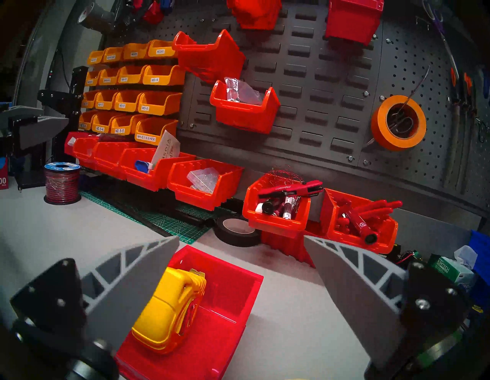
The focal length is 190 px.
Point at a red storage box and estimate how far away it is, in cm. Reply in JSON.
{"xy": [203, 356], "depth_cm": 16.6}
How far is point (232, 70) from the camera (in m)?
0.40
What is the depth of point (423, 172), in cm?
36.2
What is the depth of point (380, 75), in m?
0.36
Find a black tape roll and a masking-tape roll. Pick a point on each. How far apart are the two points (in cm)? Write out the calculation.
Black tape roll: pixel (232, 230), depth ~ 41.8 cm
Masking-tape roll: pixel (381, 133), depth ~ 33.9 cm
Offset in the image plane ~ 36.6 cm
Depth offset = 41.8 - 33.9 = 7.9 cm
Total distance = sqrt(offset in the image plane**2 + depth offset**2) = sqrt(36.6**2 + 7.9**2) = 37.4 cm
